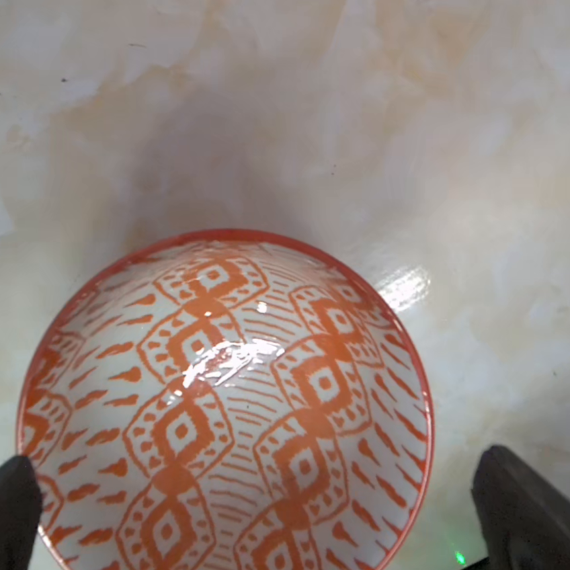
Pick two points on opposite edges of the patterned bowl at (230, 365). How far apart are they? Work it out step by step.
Real span: about 11.6 cm
Edge pixels: (17, 433), (432, 433)
Span in pixels = 432 - 17 = 415 px
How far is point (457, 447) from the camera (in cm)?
19.4
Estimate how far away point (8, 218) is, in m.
0.173
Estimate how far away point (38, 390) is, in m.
0.124
